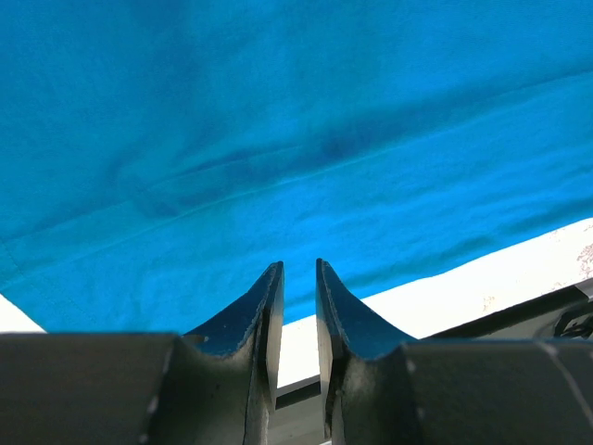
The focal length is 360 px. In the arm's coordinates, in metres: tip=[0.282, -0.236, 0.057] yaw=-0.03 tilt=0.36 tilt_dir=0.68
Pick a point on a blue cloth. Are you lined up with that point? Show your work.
Blue cloth: pixel (190, 144)
Where the gripper would land: (273, 209)
Error right in the image ≈ -0.034 m
Error up in the image ≈ 0.041 m
Image right, in the arm's axes = (cos(yaw), sin(yaw)) = (cos(-0.03), sin(-0.03)) = (1.000, -0.030)
Image up, in the arm's axes = (-sin(yaw), cos(yaw)) = (0.030, 1.000)
Move = error right × image right + error up × image up = -0.034 × (1.000, -0.030) + 0.041 × (0.030, 1.000) = (-0.033, 0.042) m
New position = tip + move = (0.282, -0.236) + (-0.033, 0.042) = (0.249, -0.194) m
Distance to move = √((-0.033)² + 0.042²) = 0.053 m
Lined up (within 0.02 m)? 0.053 ≥ 0.02, so no
